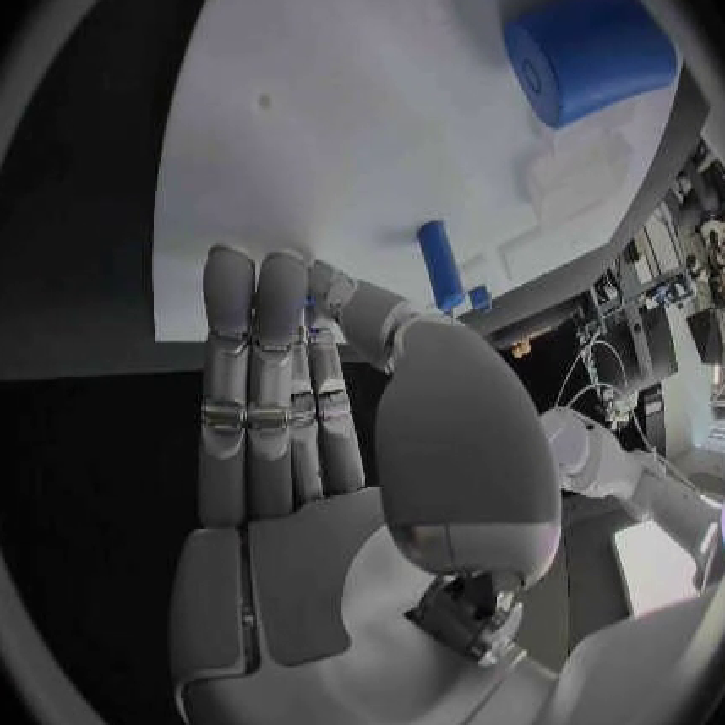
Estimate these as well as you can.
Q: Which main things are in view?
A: A grey robot hand, a white surface, blue objects, a robot arm, cables and background equipment.
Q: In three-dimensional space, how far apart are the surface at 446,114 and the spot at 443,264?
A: Approximately 2.2 inches
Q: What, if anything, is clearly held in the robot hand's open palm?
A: Nothing, the palm is empty.
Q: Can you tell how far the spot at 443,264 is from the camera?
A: Approximately 4.1 inches
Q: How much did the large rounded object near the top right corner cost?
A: The photo can't show what it cost, so I can't tell.
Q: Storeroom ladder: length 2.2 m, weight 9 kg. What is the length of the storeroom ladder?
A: The storeroom ladder is 2.2 m long.
